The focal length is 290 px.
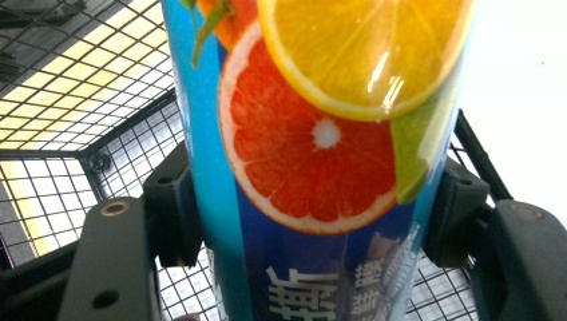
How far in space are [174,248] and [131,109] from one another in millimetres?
152

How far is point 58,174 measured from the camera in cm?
20.7

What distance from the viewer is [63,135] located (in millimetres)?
203

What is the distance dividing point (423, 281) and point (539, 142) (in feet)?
0.330

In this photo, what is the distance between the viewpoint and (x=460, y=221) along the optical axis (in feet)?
0.254

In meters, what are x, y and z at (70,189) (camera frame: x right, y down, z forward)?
(-0.156, 0.021, 0.211)

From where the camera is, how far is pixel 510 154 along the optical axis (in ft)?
0.525

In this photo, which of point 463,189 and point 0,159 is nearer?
point 463,189

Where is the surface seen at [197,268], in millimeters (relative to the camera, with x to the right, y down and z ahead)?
(-61, 76, 204)

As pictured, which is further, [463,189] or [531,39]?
[531,39]

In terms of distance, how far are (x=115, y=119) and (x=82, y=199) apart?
65 mm

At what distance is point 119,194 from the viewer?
8.49 inches

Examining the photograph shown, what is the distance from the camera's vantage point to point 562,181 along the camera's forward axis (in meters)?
0.157

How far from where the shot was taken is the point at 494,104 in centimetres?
16.0

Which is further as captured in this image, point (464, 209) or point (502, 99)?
point (502, 99)

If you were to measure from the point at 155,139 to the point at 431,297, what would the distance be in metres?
0.207

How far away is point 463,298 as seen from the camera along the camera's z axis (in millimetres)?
167
